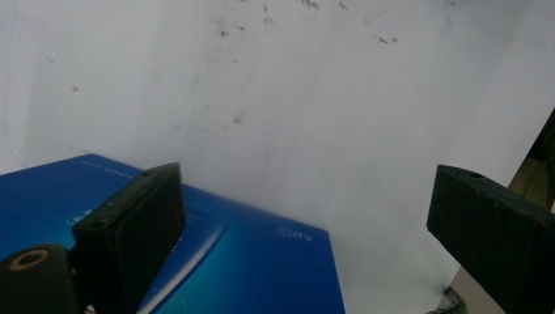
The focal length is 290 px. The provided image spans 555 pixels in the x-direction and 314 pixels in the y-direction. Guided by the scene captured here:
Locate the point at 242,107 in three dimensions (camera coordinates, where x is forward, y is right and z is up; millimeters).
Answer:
(259, -32, 45)

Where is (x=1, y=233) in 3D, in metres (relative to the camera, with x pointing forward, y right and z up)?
(0.149, -0.145, -0.040)

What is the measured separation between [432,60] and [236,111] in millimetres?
177

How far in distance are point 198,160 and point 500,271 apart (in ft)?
0.80

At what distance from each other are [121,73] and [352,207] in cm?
25.0

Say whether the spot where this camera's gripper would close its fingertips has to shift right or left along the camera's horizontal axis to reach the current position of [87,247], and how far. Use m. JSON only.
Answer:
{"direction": "left", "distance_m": 0.050}

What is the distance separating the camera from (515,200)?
6.9cm

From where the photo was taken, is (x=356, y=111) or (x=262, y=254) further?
(x=356, y=111)

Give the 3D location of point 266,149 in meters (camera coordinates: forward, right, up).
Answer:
(0.266, -0.011, 0.007)

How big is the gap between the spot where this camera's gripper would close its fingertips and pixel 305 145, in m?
0.15

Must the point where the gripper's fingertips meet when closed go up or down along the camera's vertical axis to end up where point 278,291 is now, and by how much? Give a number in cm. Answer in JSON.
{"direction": "down", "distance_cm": 7.5}

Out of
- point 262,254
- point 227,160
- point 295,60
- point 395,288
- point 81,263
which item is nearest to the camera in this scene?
point 81,263

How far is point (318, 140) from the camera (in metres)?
0.26

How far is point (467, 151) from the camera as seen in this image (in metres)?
0.26

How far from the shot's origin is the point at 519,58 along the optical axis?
239 millimetres

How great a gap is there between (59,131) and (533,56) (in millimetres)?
434

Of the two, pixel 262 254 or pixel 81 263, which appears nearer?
pixel 81 263

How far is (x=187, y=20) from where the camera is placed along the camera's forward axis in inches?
9.67

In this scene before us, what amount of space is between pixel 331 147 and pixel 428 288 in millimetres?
181

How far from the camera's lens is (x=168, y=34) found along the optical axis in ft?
0.82

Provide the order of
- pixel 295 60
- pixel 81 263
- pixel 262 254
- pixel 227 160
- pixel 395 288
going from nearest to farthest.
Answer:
pixel 81 263
pixel 262 254
pixel 295 60
pixel 227 160
pixel 395 288

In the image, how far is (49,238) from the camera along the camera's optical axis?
0.501 feet

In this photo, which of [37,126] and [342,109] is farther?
[37,126]

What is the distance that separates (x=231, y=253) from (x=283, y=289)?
0.04 metres

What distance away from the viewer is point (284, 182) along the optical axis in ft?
0.89

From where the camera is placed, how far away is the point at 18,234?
0.494 ft

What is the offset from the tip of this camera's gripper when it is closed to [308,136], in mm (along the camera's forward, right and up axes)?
(148, 18, 26)
